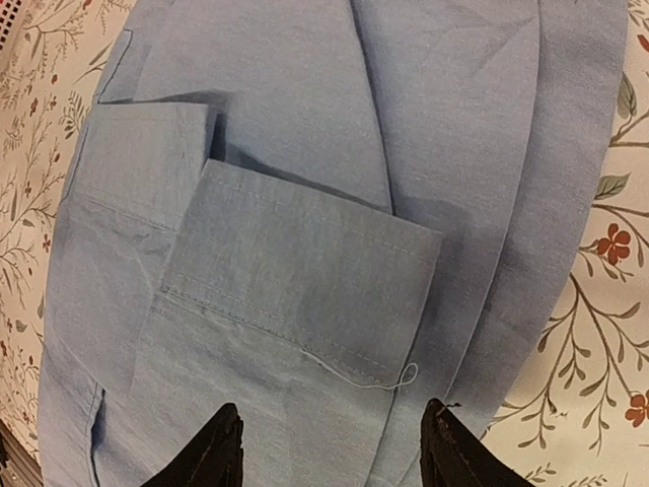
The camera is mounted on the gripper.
<question>Give me the difference in range between point (98, 296) and point (543, 439), the first being farther. Use meters. Leave out the unit.</question>
<answer>0.071</answer>
<question>Give me the difference in range between point (264, 113) and point (422, 300), the first being farther. Use meters. Leave out the unit.</question>
<answer>0.030</answer>
<question>Give me the difference in range between point (68, 302) and point (287, 120), the first being farther. Use meters. Leave out the unit.</question>
<answer>0.053</answer>
<question>For this image, determine the depth of point (538, 418). Use meters. Leave out the unit.</question>
<answer>0.109</answer>
<question>Distance, point (287, 120) to point (68, 302) (meters)? Leave out the unit.</question>
<answer>0.195</answer>
<question>Measure point (422, 300) to point (98, 296), straight line. Use meters. Leave out the unit.</question>
<answer>0.184</answer>
